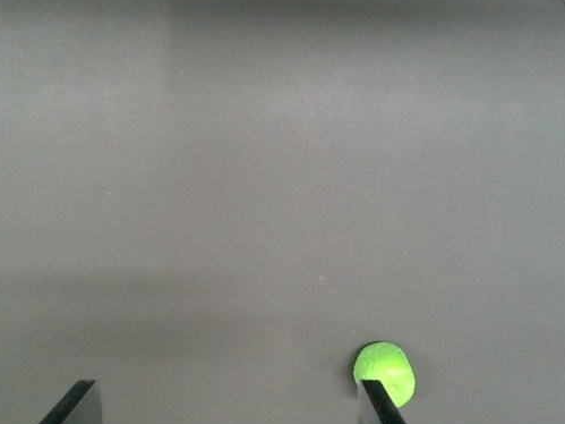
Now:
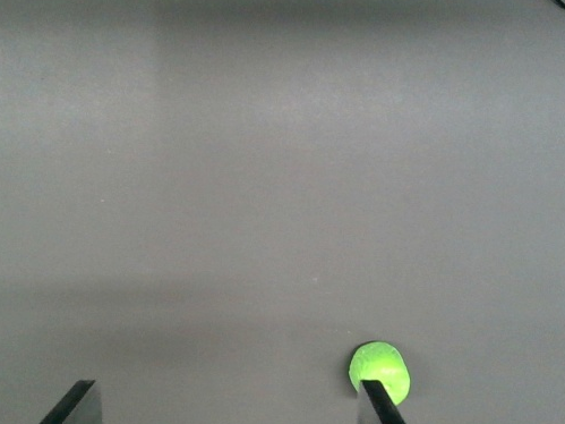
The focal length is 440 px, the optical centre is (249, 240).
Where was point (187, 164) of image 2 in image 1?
[196, 159]
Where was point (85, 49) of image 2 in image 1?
[95, 38]
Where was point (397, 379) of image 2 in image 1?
[403, 380]
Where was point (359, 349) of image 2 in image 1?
[364, 349]
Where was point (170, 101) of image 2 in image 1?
[180, 93]
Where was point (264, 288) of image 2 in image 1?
[270, 286]
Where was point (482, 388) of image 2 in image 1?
[486, 391]
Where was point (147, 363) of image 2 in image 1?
[150, 358]
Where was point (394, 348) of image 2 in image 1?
[400, 349]
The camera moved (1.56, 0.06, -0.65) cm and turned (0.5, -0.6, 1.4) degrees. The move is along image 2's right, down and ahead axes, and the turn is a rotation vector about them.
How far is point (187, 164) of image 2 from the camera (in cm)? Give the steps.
In image 1: (196, 159)
Lens distortion: small
Corrected for the turn = (196, 159) rotated by (-0.5, 0.6, -1.4) degrees = (199, 164)
Shift in x = 199 − 187 = 12 px
Pixels from centre = 199 − 249 = -50 px
Depth = (focal length × move right − pixels from centre × move ahead) / shift = (440 × 1.56 − (-50) × (-0.65)) / 12 = (686.4 − 32.5) / 12 = 653.9 / 12 = 54.5 cm
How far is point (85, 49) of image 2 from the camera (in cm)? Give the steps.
In image 1: (95, 38)
Lens distortion: small
Corrected for the turn = (95, 38) rotated by (-0.5, 0.6, -1.4) degrees = (96, 47)
Shift in x = 96 − 85 = 11 px
Pixels from centre = 96 − 249 = -153 px
Depth = (focal length × move right − pixels from centre × move ahead) / shift = (440 × 1.56 − (-153) × (-0.65)) / 11 = (686.4 − 99.45) / 11 = 586.95 / 11 = 53.4 cm
